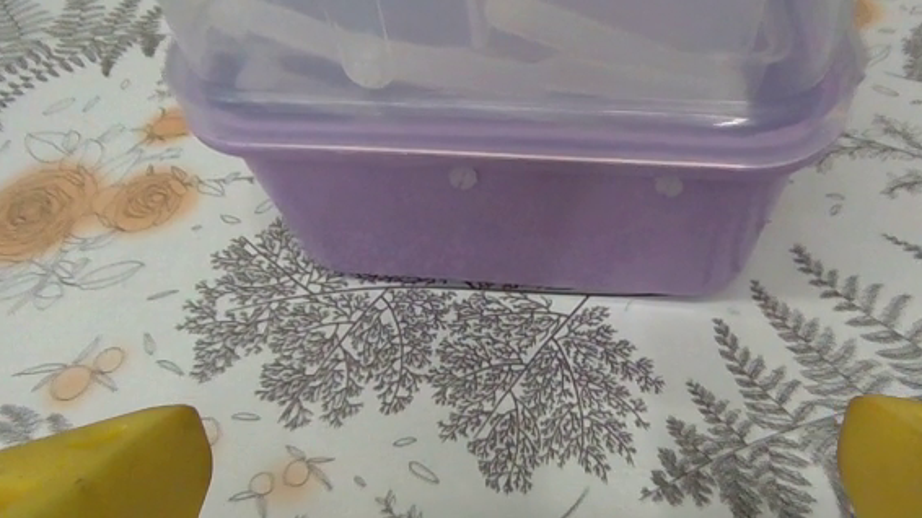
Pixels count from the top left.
(1) How do I reposition the tool tip sideways and up or down so it's aimed at the box near x=512, y=62?
Solution: 0.002 m to the left and 0.041 m up
(2) Tell me whether the jaws would still fall short of the box near x=512, y=62 once pushed 0.11 m along their axis. Yes or no?
Solution: no
